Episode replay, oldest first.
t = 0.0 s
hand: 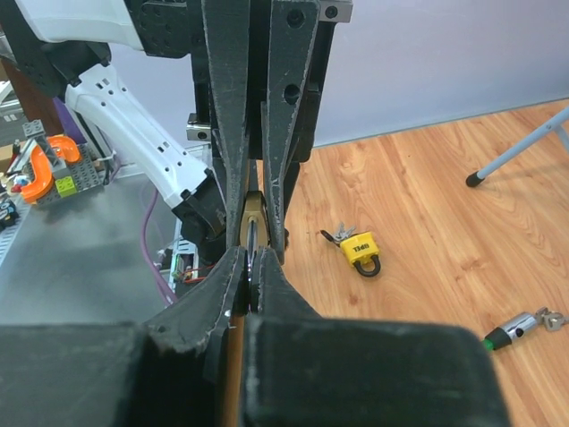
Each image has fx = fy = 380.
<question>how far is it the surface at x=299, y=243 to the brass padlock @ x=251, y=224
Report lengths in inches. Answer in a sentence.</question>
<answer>distance from the surface at x=299, y=243 to the brass padlock @ x=251, y=224 is roughly 17.1 inches</answer>
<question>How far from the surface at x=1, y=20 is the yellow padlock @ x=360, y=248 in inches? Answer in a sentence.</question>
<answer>The surface at x=1, y=20 lies at a distance from the yellow padlock @ x=360, y=248 of about 19.9 inches.</answer>
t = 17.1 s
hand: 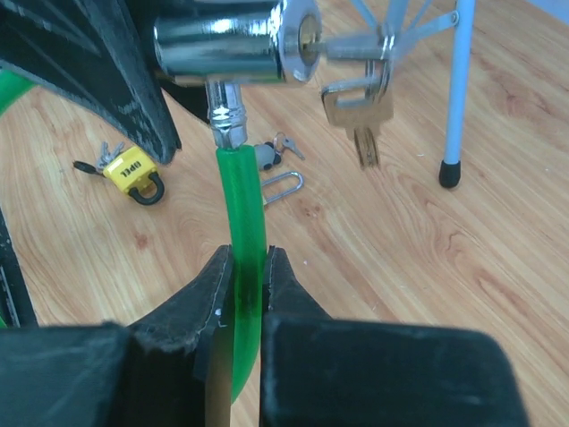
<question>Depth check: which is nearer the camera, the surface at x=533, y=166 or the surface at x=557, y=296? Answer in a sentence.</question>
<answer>When the surface at x=533, y=166 and the surface at x=557, y=296 are compared by distance to the camera, the closer is the surface at x=557, y=296.</answer>
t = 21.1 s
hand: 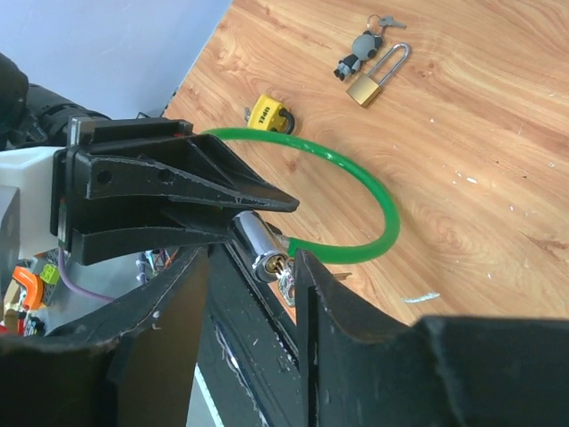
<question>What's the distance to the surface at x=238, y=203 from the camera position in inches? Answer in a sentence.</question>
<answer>Relative to the camera, the surface at x=238, y=203 sits at a depth of 8.7 inches.</answer>
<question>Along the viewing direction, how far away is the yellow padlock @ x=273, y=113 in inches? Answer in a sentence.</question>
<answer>In camera coordinates, the yellow padlock @ x=273, y=113 has a depth of 18.2 inches.</answer>
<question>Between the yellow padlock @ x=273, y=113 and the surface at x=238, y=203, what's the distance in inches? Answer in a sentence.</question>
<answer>The surface at x=238, y=203 lies at a distance from the yellow padlock @ x=273, y=113 of about 10.6 inches.</answer>
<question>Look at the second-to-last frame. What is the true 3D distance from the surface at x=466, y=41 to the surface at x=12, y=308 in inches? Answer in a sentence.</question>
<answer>Measured point to point, the surface at x=466, y=41 and the surface at x=12, y=308 are 18.3 inches apart.</answer>
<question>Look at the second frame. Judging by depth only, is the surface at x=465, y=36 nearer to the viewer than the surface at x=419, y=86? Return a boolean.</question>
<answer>true</answer>
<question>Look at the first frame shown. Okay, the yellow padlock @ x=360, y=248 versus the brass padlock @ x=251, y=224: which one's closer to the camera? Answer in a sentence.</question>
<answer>Of the brass padlock @ x=251, y=224 and the yellow padlock @ x=360, y=248, the one nearer the lens is the brass padlock.</answer>
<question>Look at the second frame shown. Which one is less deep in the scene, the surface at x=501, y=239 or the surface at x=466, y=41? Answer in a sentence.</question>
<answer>Comparing the surface at x=501, y=239 with the surface at x=466, y=41, the nearer to the camera is the surface at x=466, y=41.</answer>
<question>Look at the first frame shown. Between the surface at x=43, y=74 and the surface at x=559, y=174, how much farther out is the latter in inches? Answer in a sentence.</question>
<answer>Relative to the camera, the surface at x=559, y=174 is deeper than the surface at x=43, y=74 by 7.8 inches.</answer>
